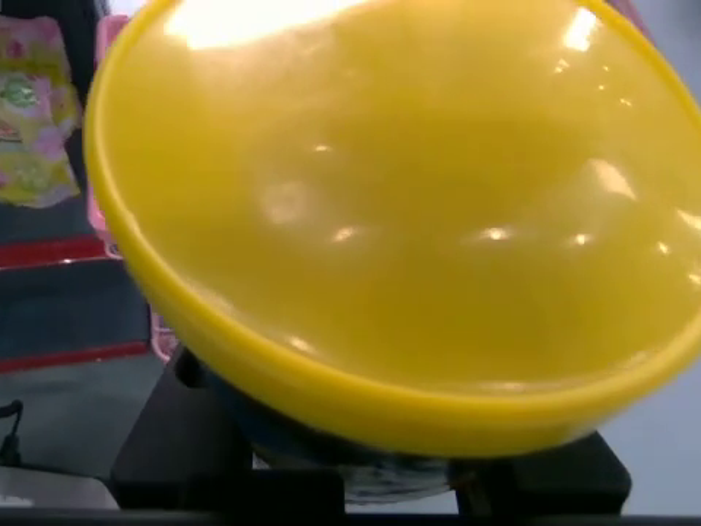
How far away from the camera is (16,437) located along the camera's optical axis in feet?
3.097

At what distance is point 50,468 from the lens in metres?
0.956

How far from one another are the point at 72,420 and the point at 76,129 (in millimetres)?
673

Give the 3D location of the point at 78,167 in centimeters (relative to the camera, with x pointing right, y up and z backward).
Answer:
(-40.2, 14.1, -66.6)

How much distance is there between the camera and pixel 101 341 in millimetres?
971

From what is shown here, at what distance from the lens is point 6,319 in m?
0.934

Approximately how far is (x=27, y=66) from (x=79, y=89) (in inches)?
2.89

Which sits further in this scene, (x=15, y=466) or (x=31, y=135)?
(x=15, y=466)

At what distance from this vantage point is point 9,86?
51.8 cm

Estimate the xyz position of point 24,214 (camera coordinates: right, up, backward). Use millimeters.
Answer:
(-471, 70, -643)

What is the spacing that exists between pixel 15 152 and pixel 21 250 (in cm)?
14.7

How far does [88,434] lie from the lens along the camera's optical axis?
997mm

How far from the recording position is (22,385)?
986mm

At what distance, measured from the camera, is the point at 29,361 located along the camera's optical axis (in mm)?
932

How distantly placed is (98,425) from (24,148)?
27.08 inches

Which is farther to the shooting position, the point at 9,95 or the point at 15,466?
the point at 15,466

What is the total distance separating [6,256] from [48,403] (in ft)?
1.668

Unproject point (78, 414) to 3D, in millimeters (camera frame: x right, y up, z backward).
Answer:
(-605, -337, -1002)

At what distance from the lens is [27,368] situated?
944mm

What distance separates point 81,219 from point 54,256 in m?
0.066
